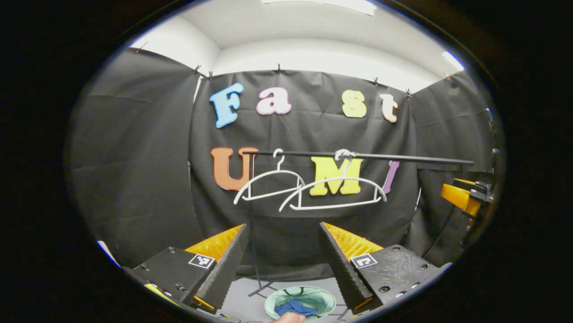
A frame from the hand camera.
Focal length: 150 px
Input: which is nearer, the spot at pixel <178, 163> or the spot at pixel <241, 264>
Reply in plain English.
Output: Between the spot at pixel <241, 264> and the spot at pixel <178, 163>, the nearer to the camera turns out to be the spot at pixel <178, 163>.
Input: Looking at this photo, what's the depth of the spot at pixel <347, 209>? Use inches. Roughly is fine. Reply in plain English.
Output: From the lens, the spot at pixel <347, 209> is about 32 inches away.
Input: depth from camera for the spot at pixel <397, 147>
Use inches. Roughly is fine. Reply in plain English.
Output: From the lens, the spot at pixel <397, 147> is about 29 inches away.
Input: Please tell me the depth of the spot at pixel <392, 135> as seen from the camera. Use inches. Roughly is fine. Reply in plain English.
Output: The distance from the camera to the spot at pixel <392, 135> comes out to 30 inches.
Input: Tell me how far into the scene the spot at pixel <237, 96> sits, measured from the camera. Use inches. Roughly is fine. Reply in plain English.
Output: The z-distance from the camera to the spot at pixel <237, 96> is 31 inches.
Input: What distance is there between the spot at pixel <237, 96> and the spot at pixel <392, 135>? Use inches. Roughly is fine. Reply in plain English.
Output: A straight line from the spot at pixel <237, 96> to the spot at pixel <392, 135> would be 43 inches long.
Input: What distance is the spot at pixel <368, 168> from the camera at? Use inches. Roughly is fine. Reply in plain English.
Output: The scene depth at the spot at pixel <368, 168> is 32 inches.
